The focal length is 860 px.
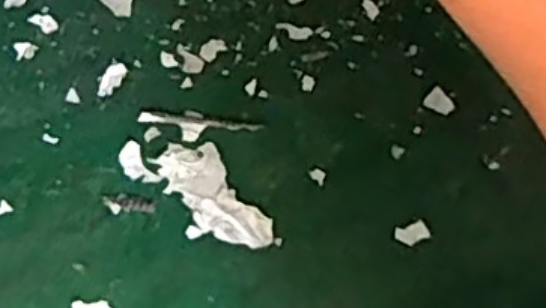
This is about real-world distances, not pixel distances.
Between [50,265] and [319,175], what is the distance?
217 mm

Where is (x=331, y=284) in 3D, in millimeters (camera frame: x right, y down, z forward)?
(41, 94, 648)

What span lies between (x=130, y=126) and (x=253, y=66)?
4.66 inches

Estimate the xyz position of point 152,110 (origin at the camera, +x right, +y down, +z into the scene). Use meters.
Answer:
(-0.097, -0.035, 0.688)

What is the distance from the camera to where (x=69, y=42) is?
2.318ft

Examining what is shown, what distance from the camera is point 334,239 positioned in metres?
0.663

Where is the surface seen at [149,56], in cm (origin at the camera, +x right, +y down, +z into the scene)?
(-10.3, -8.1, 71.0)

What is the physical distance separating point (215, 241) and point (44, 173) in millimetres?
141

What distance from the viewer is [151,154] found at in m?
0.671

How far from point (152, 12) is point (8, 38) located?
126 mm

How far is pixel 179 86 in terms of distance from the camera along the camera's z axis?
70.2cm

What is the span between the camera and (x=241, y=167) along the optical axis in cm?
67.7

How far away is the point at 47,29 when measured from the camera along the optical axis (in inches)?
27.92

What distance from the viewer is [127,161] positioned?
0.665 m

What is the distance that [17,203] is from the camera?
0.635m

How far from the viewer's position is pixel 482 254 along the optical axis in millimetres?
671
